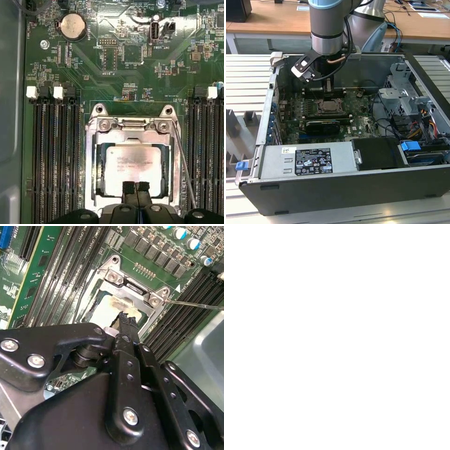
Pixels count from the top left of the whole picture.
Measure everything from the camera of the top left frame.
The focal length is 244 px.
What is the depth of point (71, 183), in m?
0.195
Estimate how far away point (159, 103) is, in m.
0.196
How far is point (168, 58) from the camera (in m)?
0.197
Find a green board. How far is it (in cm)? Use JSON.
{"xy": [112, 71], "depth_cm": 19.8}
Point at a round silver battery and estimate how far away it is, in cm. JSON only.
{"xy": [73, 25], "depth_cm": 19.3}
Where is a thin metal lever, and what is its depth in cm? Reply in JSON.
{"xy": [185, 163], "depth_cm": 19.2}
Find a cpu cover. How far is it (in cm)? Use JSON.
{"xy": [133, 127], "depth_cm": 19.1}
